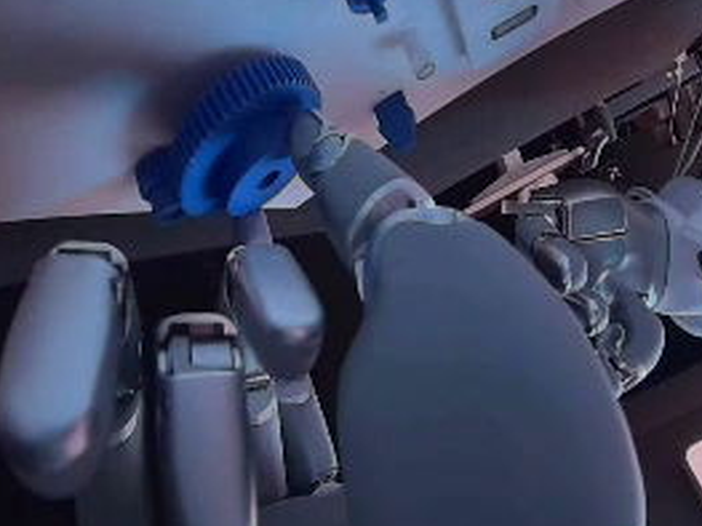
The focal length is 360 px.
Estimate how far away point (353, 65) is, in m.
0.140
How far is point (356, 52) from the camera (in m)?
0.131
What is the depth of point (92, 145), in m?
0.102
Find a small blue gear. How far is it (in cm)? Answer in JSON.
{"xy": [230, 150], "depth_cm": 11.1}
